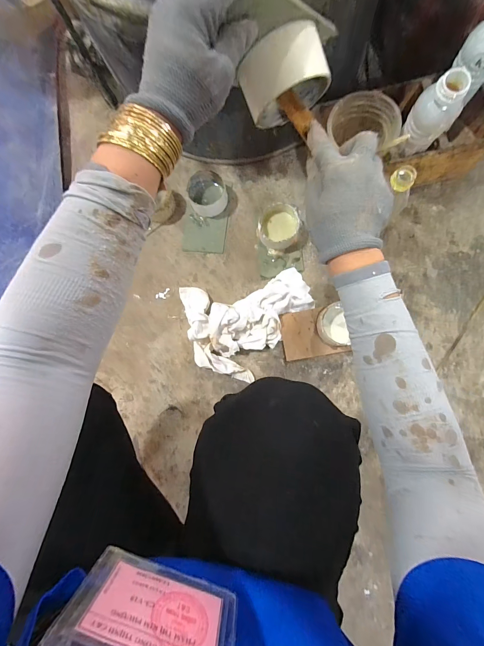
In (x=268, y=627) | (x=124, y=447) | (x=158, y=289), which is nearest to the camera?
(x=268, y=627)

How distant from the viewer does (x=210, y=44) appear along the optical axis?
0.220 m

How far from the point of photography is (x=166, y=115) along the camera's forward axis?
0.221 metres

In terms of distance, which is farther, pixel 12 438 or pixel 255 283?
pixel 255 283

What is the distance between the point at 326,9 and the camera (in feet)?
1.308

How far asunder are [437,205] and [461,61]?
0.764 feet

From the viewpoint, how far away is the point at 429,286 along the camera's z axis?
1.944 ft

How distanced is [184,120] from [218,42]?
0.207 feet

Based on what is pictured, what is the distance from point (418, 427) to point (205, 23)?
0.354 meters

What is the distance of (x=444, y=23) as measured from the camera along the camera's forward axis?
0.516 metres

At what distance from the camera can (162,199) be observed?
643 millimetres

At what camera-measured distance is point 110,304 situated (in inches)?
8.88

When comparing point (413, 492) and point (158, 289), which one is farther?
point (158, 289)

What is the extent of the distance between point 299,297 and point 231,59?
422 mm

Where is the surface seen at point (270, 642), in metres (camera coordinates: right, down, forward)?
(0.018, 0.205, 0.186)

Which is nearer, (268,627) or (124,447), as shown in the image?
(268,627)

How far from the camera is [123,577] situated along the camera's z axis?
0.196 m

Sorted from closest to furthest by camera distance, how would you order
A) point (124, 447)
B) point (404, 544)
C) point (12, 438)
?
point (12, 438)
point (404, 544)
point (124, 447)

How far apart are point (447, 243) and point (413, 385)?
0.493m

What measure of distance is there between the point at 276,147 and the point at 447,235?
0.407 metres

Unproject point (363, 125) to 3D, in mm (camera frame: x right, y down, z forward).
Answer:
(218, -354, 519)

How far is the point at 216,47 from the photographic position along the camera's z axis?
0.222 meters

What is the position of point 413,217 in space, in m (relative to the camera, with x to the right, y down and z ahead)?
(0.363, -0.222, 0.612)
